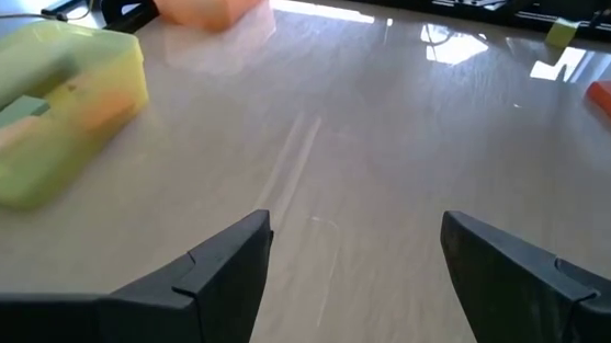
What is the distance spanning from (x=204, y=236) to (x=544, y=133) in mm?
356

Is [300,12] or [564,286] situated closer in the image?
[564,286]

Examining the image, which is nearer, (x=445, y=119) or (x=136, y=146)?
(x=136, y=146)

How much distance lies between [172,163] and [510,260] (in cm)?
30.9

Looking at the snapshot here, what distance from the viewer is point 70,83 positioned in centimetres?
39.5

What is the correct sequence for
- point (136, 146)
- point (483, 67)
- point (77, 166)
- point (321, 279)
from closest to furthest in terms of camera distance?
point (321, 279), point (77, 166), point (136, 146), point (483, 67)

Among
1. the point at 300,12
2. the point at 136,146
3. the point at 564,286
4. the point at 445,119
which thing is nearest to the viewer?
the point at 564,286

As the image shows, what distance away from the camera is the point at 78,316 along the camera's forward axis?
0.120 ft

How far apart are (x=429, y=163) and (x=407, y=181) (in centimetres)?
3.4

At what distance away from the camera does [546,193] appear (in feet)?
1.025

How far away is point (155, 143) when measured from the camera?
0.349 meters

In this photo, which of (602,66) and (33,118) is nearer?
(33,118)

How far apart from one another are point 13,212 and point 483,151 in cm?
42.2

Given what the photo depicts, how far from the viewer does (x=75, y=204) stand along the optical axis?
29.9 cm

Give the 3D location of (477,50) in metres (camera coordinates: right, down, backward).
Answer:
(0.237, -0.166, -0.478)

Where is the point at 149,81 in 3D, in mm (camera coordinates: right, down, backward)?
(-183, -106, -420)

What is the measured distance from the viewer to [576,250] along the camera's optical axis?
27.4 centimetres

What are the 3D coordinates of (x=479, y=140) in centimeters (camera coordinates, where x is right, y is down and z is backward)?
(17.9, -3.2, -35.8)

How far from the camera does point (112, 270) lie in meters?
0.260

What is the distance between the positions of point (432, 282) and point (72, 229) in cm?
27.9

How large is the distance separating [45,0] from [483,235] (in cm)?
325.9

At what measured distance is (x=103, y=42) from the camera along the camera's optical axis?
1.203ft

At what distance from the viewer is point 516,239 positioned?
0.081 meters
